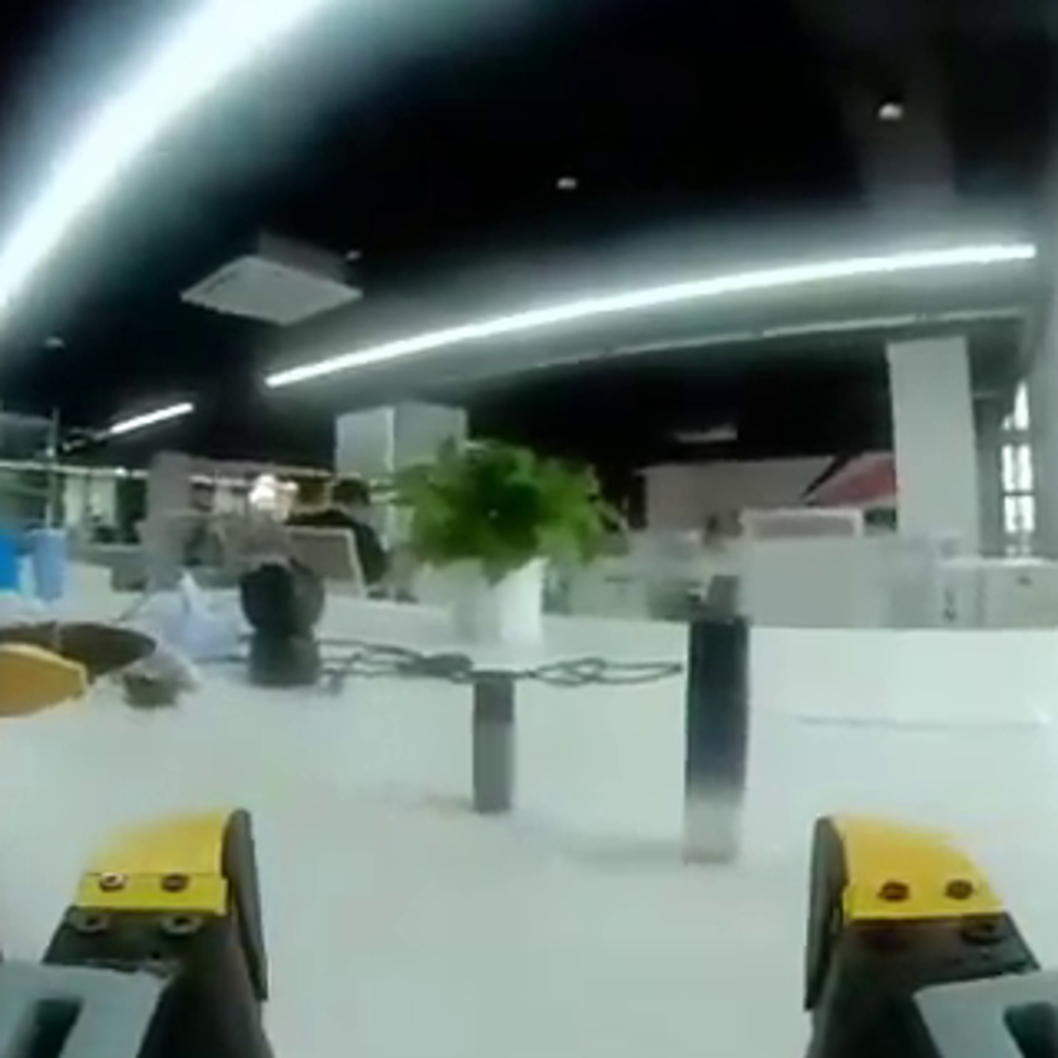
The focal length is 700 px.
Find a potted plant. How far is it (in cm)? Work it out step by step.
Pixel: (500, 510)
Edge pixels: (440, 574), (593, 476)
Size in pixels = sqrt((593 - 440)^2 + (574 - 476)^2) = 182 px
Actual size: about 27.8 cm
Depth = focal length * actual size / size in pixels = 700 * 27.8 / 182 = 106.9 cm
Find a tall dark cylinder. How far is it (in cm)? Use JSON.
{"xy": [719, 643], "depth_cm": 31.5}
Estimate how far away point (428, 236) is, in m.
3.640
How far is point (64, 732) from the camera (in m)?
0.425
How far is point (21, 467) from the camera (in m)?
4.344
